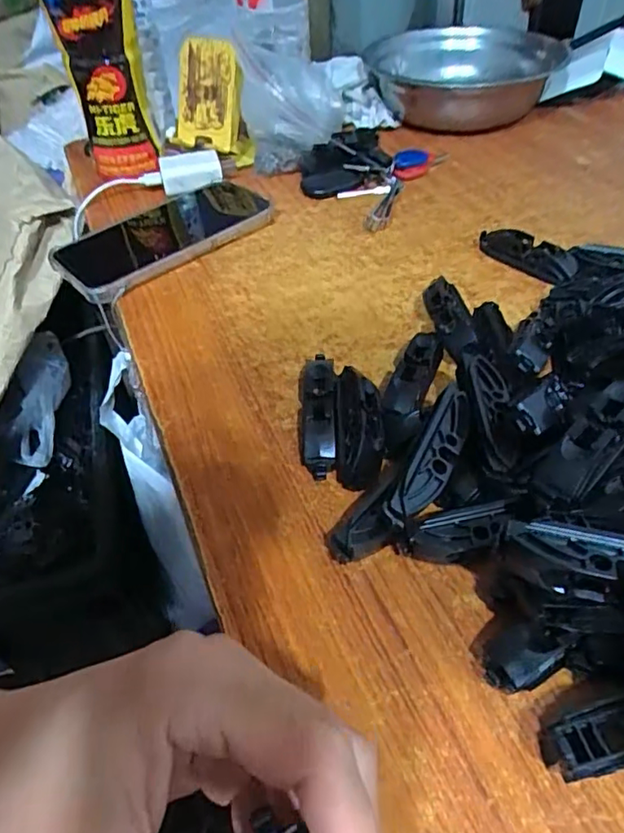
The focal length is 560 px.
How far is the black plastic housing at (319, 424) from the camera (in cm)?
30.1
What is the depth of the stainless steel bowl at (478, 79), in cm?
57.8
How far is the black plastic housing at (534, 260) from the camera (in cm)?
39.0
